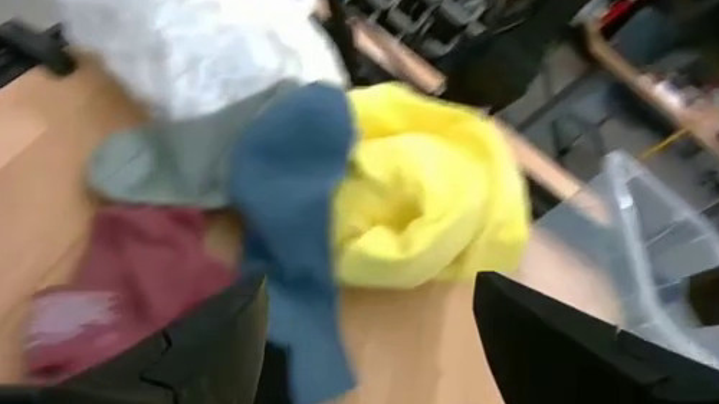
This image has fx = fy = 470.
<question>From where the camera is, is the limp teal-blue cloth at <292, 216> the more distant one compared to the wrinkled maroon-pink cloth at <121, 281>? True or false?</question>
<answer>true</answer>
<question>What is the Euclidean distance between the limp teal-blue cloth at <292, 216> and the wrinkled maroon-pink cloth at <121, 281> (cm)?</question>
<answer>My estimate is 12.0 cm.</answer>
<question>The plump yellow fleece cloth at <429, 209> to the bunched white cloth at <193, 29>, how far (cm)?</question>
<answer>It comes to 21.9 cm.</answer>
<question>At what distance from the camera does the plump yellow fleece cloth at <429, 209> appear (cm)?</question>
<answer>35.6 cm or so.</answer>
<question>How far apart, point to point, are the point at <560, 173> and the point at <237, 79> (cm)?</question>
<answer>I get 59.6 cm.</answer>
